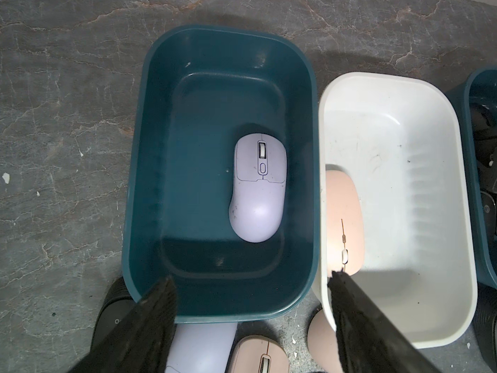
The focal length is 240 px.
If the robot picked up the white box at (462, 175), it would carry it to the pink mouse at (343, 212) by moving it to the left in the frame.
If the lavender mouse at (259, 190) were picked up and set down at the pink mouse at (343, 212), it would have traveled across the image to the right.
